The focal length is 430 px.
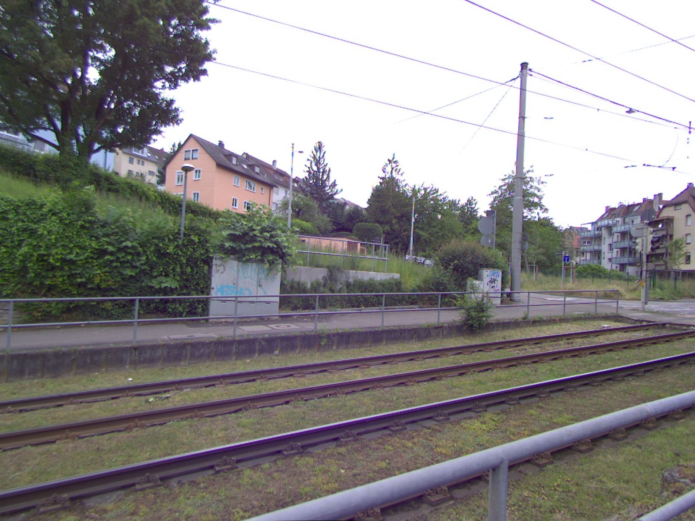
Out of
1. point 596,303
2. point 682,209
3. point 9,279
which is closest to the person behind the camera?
point 9,279

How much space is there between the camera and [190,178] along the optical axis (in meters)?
52.4

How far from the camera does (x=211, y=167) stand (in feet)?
168

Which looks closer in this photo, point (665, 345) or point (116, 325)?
point (116, 325)

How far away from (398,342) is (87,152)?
12.7 m

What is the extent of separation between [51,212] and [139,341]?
4.17m

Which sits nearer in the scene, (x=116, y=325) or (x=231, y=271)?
(x=116, y=325)

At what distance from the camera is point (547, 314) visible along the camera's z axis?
49.5ft

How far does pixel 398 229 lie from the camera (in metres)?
57.3

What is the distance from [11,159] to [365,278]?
22.8m

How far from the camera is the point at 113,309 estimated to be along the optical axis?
34.0ft

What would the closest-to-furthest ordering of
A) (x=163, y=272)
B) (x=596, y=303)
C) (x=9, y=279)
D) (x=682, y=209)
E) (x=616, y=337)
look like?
(x=9, y=279) → (x=163, y=272) → (x=616, y=337) → (x=596, y=303) → (x=682, y=209)

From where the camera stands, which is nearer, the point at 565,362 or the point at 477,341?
the point at 565,362

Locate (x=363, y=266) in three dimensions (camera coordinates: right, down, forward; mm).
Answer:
(573, 218, 15615)

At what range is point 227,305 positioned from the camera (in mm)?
11633

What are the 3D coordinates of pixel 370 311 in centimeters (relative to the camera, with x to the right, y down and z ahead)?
(72, 160, 1386)

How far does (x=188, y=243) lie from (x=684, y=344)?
13.2 meters

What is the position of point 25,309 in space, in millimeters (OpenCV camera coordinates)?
(-7354, 1079, 9448)

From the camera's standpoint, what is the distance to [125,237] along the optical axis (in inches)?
414

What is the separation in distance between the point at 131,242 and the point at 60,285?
180 centimetres

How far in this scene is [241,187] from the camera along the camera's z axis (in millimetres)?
56131

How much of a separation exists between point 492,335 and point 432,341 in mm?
2191

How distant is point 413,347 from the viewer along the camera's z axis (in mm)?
10739
